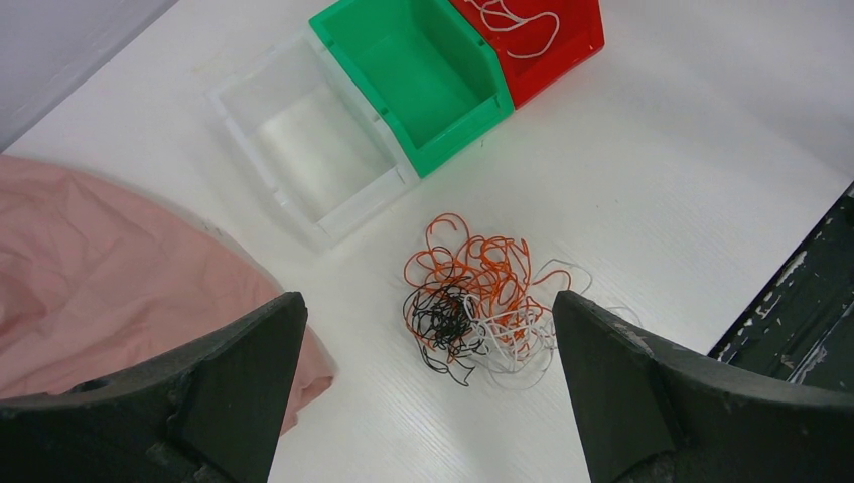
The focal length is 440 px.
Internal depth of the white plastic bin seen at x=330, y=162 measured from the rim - 7.6 centimetres
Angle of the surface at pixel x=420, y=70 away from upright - 89 degrees
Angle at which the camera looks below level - 78 degrees
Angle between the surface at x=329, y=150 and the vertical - 90 degrees
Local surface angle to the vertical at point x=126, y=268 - 66 degrees
